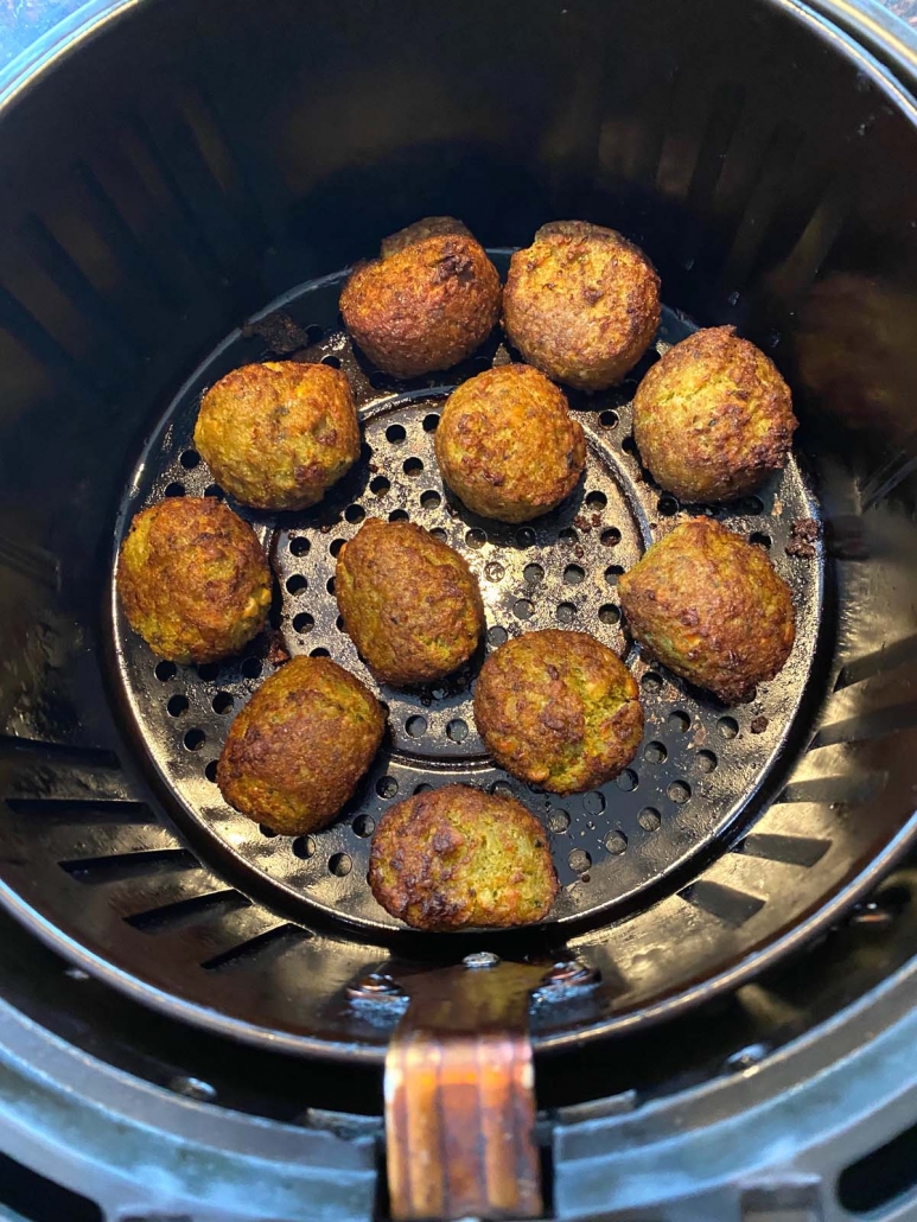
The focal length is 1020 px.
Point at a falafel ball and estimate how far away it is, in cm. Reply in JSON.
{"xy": [462, 860], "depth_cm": 25.2}
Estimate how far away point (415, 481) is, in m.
0.304
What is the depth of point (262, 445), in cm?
27.0
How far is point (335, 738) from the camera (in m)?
0.260
